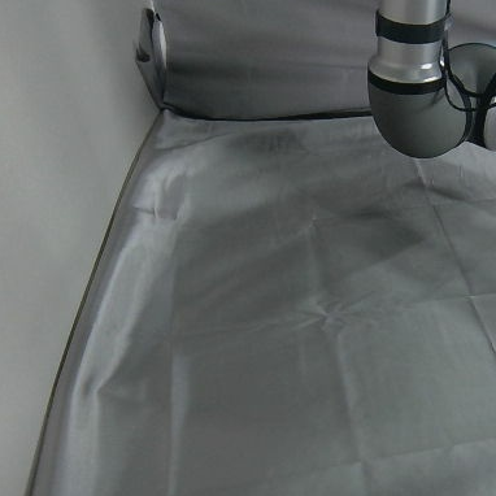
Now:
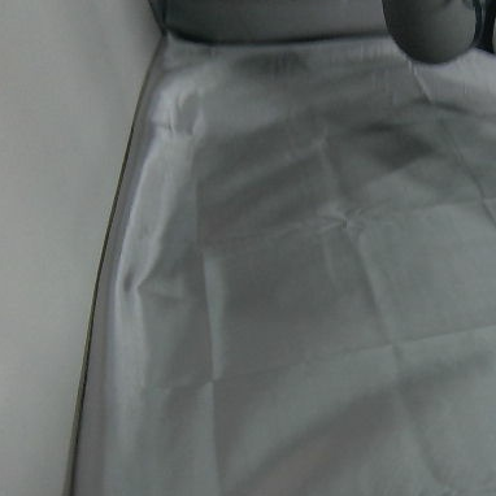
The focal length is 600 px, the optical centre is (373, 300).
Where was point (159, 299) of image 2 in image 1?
[119, 404]
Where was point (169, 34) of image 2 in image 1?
[166, 111]
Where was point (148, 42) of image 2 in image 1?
[141, 122]
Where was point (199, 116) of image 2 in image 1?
[186, 198]
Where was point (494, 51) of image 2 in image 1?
[485, 144]
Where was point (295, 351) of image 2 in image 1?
[257, 468]
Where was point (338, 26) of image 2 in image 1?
[337, 104]
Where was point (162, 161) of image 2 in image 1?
[142, 248]
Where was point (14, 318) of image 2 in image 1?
out of view
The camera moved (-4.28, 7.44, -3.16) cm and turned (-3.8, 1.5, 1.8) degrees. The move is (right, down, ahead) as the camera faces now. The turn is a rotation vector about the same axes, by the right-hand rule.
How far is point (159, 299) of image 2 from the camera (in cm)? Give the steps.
Same point in image 1: (119, 404)
Lens distortion: small
Corrected for the turn = (119, 404) rotated by (3.8, -1.5, -1.8) degrees = (106, 373)
Parallax in y = 373 − 299 = 74 px
Pixels from centre = 373 − 300 = 73 px
Depth = (focal length × move down − pixels from centre × move ahead) / parallax = (600 × 7.44 − 73 × (-3.16)) / 74 = (4464 − (-230.68)) / 74 = 4694.68 / 74 = 63.4 cm
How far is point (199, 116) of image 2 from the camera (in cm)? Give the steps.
Same point in image 1: (186, 198)
Lens distortion: small
Corrected for the turn = (186, 198) rotated by (3.8, -1.5, -1.8) degrees = (162, 162)
Parallax in y = 162 − 116 = 46 px
Pixels from centre = 162 − 300 = -138 px
Depth = (focal length × move down − pixels from centre × move ahead) / parallax = (600 × 7.44 − (-138) × (-3.16)) / 46 = (4464 − 436.08) / 46 = 4027.92 / 46 = 87.6 cm
